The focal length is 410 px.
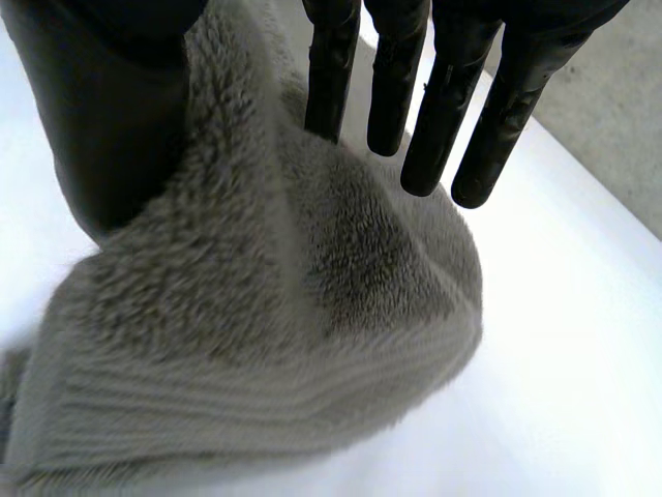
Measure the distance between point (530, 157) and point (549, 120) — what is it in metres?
0.144

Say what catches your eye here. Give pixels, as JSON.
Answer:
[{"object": "towel", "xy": [269, 310]}]

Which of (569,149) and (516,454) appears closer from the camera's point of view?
(516,454)

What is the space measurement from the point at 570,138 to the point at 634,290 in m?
0.274

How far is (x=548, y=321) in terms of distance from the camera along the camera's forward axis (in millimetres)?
306

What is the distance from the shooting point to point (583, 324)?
328 millimetres

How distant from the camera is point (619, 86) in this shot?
550mm

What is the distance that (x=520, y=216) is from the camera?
0.403m

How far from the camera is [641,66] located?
0.529 meters

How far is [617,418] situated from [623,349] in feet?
0.288

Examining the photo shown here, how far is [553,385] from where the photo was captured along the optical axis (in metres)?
0.259

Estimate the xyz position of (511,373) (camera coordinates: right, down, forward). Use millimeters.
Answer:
(113, 79, 249)

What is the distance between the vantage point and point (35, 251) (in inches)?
7.54

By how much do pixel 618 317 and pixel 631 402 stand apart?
100 mm

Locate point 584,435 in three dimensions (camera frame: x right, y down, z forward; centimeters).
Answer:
(15.6, 11.5, 24.4)

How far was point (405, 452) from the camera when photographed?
0.190m

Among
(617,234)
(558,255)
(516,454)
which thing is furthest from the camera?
(617,234)
